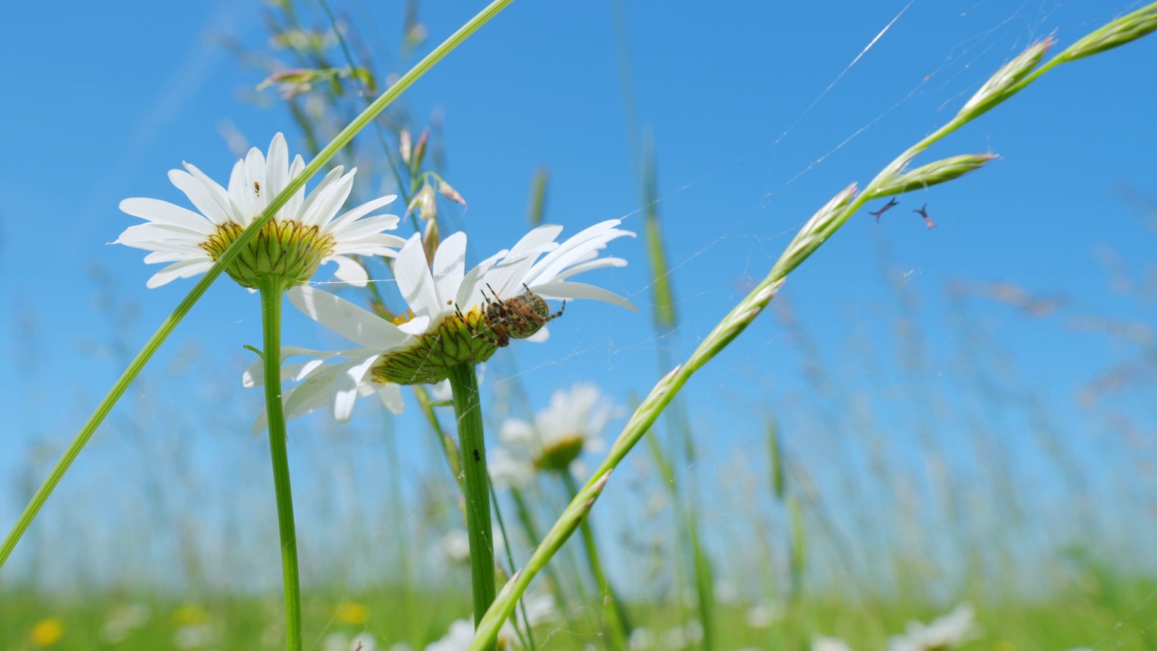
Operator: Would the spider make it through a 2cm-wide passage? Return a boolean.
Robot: true
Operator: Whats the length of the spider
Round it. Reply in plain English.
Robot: Around 1cm, longest side.
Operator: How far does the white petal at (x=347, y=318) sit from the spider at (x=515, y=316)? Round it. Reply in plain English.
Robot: About 2cm apart.
